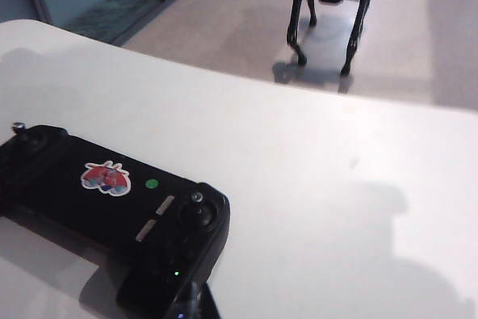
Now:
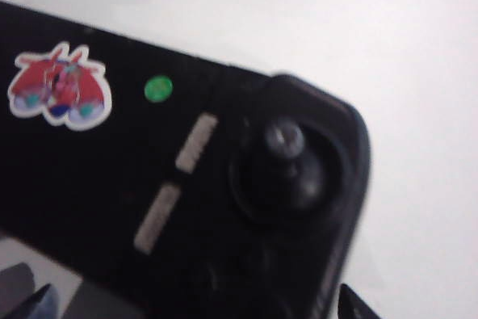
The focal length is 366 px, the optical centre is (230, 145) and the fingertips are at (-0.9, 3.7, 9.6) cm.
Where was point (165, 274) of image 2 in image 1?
[148, 245]
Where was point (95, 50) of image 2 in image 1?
[125, 165]
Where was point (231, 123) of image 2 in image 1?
[181, 196]
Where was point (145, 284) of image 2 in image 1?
[140, 249]
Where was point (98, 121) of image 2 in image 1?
[124, 193]
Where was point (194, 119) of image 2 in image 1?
[165, 197]
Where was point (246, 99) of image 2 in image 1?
[188, 190]
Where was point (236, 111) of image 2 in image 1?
[183, 193]
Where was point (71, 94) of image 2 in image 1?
[112, 182]
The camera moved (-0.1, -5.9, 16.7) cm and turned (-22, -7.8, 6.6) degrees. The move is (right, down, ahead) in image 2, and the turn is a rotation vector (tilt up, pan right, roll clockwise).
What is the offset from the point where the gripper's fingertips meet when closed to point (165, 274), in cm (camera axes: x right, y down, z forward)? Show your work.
Same point in image 1: (148, 245)
Lens distortion: small
Corrected for the turn = (148, 245) rotated by (22, 7.8, -6.6) degrees = (205, 107)
Shift in y = 107 − 274 = -167 px
Pixels from centre = 107 − 145 = -38 px
Depth = (focal length × move down − pixels from centre × move ahead) / shift = (366 × (-5.9) − (-38) × 16.7) / (-167) = (-2159.4 − (-634.6)) / (-167) = -1524.8 / (-167) = 9.1 cm
Right of the camera = (x − centre x) × depth / focal length = (165 − 230) × 9.1 / 366 = -1.6 cm
Down from the camera = (y − centre y) × depth / focal length = (274 − 145) × 9.1 / 366 = 3.2 cm
Offset = (right, down, depth) − fingertips = (-1.6, 3.2, 9.1) − (-0.9, 3.7, 9.6) = (-0.7, -0.5, -0.5) cm
Would the fingertips close on that exact spot? yes
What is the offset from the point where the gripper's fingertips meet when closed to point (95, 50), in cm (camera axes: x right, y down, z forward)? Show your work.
Same point in image 1: (125, 165)
Lens distortion: small
Corrected for the turn = (125, 165) rotated by (22, 7.8, -6.6) degrees = (169, 31)
Shift in x = 169 − 95 = 74 px
Pixels from centre = 169 − 230 = -61 px
Depth = (focal length × move right − pixels from centre × move ahead) / shift = (366 × (-0.1) − (-61) × 16.7) / 74 = (-36.6 − (-1018.7)) / 74 = 982.1 / 74 = 13.3 cm
Right of the camera = (x − centre x) × depth / focal length = (95 − 230) × 13.3 / 366 = -4.9 cm
Down from the camera = (y − centre y) × depth / focal length = (50 − 145) × 13.3 / 366 = -3.5 cm
Offset = (right, down, depth) − fingertips = (-4.9, -3.5, 13.3) − (-0.9, 3.7, 9.6) = (-4.0, -7.2, 3.7) cm
Would the fingertips close on that exact spot? no
